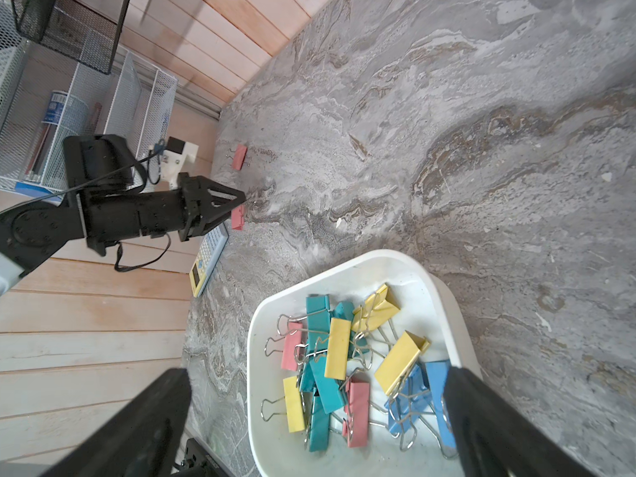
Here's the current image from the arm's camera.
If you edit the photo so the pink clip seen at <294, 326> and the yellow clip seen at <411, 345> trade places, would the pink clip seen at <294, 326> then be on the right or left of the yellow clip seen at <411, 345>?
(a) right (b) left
(a) right
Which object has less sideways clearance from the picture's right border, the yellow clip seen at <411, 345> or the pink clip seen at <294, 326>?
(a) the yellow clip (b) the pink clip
(a) the yellow clip
